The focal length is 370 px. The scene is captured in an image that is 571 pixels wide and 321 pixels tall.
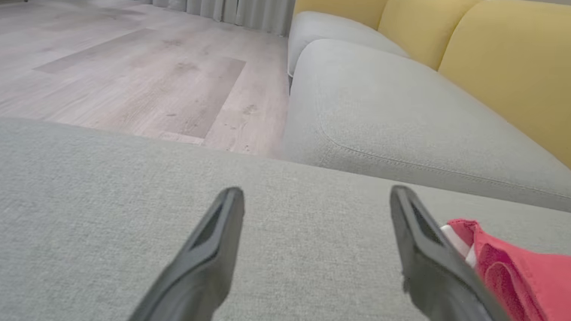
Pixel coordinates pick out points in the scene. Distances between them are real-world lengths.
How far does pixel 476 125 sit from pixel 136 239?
70.1cm

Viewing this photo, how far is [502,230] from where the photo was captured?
0.334 metres

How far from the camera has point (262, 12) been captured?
3464 mm

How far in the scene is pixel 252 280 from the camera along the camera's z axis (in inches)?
8.68

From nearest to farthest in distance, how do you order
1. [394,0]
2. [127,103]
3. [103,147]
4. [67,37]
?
[103,147] → [127,103] → [67,37] → [394,0]

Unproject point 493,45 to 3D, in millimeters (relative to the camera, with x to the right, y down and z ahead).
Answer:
(700, -390, 1186)

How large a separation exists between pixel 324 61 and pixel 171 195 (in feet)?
2.816

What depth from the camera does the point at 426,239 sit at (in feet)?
0.266

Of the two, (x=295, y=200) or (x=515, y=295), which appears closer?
(x=515, y=295)

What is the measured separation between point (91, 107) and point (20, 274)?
1.208m

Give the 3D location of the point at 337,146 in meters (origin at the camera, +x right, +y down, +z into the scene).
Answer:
(0.083, -0.022, 0.582)

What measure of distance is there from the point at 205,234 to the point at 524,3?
4.742 feet

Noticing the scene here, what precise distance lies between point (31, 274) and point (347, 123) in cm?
50.4

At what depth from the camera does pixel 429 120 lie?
26.82 inches

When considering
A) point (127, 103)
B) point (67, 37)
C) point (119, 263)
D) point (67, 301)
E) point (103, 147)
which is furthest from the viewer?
point (67, 37)

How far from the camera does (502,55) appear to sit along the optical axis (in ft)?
3.655

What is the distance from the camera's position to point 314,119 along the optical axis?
2.202 feet

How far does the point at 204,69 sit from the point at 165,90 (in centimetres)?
43.1

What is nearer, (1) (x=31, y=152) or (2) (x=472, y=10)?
(1) (x=31, y=152)

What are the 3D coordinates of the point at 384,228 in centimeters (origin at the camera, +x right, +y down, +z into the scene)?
(8.2, 5.7, 29.8)

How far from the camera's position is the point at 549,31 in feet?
3.080

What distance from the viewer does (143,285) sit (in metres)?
0.206

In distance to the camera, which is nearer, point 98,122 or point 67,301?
point 67,301
